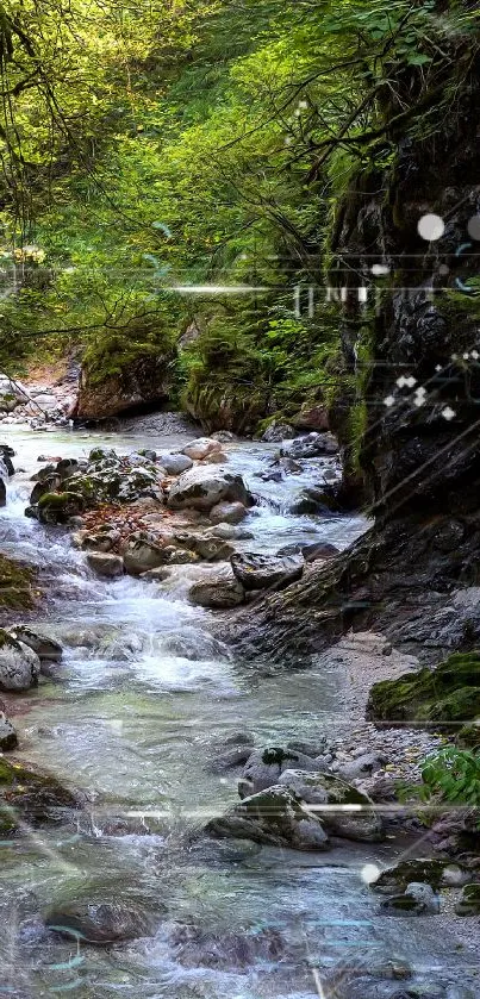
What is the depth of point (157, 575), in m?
9.906
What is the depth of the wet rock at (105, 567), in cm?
1014.8
